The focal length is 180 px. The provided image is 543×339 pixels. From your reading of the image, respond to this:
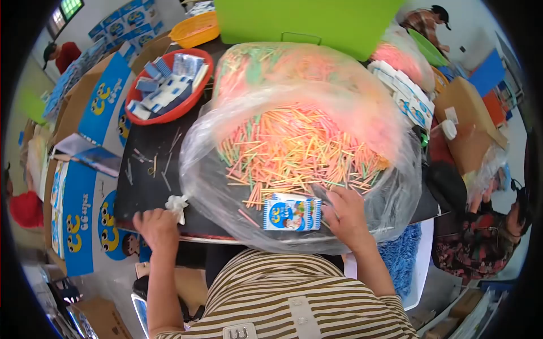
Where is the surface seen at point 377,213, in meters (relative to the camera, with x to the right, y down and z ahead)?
(0.285, 0.122, 0.400)

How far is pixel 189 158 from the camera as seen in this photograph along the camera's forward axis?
0.991 ft

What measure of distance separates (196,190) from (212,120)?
0.148 m

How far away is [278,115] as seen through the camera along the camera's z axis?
411 mm

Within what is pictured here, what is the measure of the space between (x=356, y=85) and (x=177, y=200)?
55.2cm

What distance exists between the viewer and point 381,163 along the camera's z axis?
431 mm

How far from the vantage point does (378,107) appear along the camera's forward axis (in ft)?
1.246

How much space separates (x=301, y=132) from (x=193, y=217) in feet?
1.106

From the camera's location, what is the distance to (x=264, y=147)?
415mm

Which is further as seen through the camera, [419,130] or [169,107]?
[419,130]

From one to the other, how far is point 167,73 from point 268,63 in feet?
0.994

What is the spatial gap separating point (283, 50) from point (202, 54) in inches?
9.38

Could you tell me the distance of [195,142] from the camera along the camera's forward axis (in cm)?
30.5

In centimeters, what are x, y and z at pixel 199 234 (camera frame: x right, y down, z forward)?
(-17.4, 15.6, 37.1)

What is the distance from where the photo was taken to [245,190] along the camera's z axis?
415mm

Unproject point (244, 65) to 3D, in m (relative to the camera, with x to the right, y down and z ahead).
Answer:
(-0.069, -0.263, 0.386)

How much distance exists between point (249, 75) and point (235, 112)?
15.5 centimetres

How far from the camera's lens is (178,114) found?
0.385m

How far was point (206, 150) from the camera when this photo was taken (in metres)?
0.309
